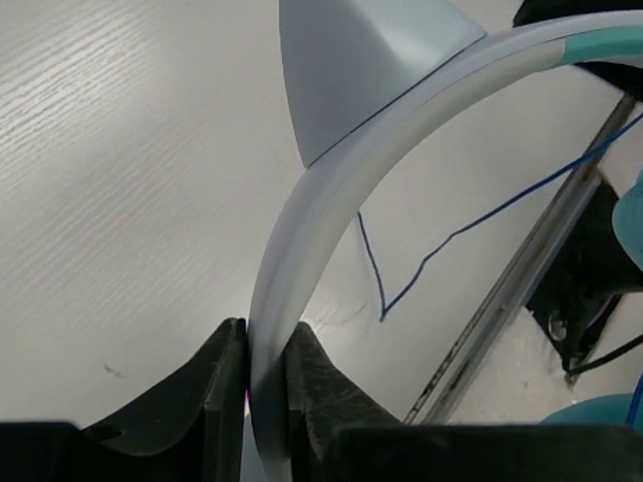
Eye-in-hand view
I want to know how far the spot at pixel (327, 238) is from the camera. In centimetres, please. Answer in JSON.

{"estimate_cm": 12.2}

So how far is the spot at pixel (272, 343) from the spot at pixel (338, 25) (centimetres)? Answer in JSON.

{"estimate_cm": 7.2}

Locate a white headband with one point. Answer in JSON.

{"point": [395, 111]}

